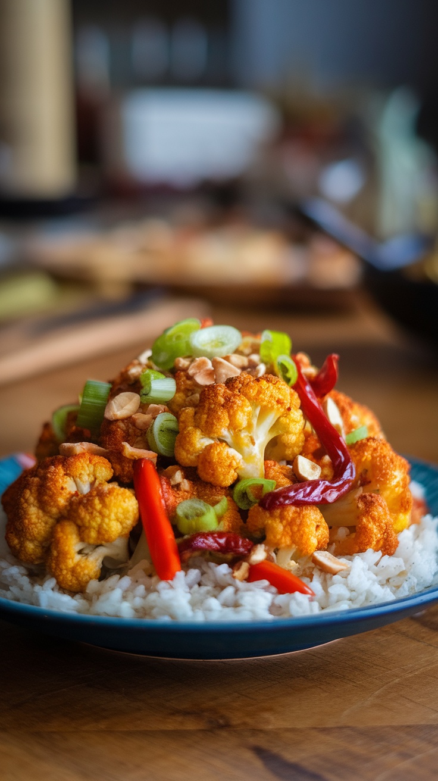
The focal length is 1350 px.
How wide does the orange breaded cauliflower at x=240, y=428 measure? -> The span of the orange breaded cauliflower at x=240, y=428 from edge to edge is 5.6 cm.
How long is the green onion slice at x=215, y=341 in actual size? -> The real-world length of the green onion slice at x=215, y=341 comes to approximately 2.3 cm.
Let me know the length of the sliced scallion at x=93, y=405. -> Tip to tip, the sliced scallion at x=93, y=405 measures about 2.1 cm.
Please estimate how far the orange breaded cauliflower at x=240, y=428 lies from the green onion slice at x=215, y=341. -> Measured in 3D, the distance from the orange breaded cauliflower at x=240, y=428 to the green onion slice at x=215, y=341 is 5.5 cm.
